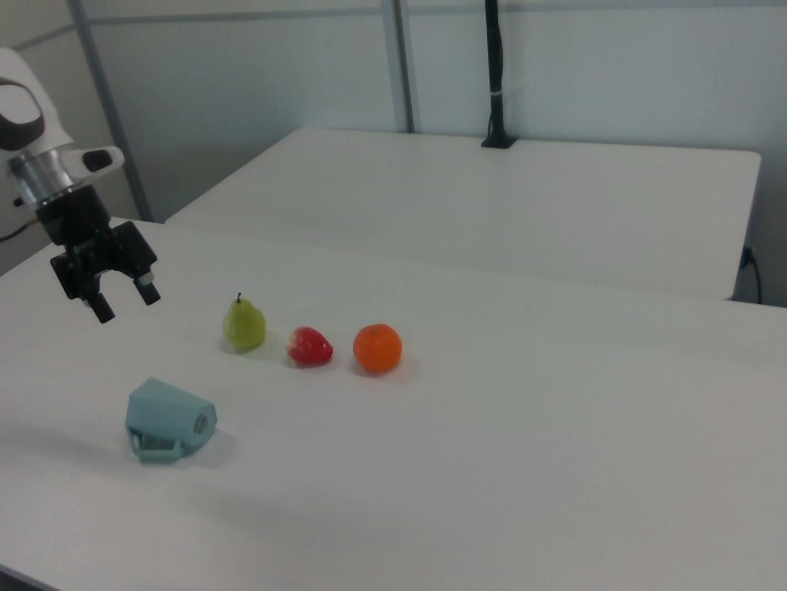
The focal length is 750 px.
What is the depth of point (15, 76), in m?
0.875
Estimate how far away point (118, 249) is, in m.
0.946
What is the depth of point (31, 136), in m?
0.853
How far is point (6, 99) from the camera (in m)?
0.815
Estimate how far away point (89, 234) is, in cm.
93.2
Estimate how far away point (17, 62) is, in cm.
89.0
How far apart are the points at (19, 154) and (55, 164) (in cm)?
4.1
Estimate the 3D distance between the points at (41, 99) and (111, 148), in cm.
9.6
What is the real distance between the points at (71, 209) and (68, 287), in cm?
12.6
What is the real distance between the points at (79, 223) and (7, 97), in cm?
16.4
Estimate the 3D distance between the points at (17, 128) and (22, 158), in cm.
7.7
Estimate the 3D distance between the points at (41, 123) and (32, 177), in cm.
6.7
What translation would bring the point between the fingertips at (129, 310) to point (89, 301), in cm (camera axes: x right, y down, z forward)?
-5.6, -1.3, 0.7
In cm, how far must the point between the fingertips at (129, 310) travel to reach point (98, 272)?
6.3
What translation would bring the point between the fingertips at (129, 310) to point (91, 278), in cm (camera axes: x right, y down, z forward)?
-5.0, -4.2, 0.0
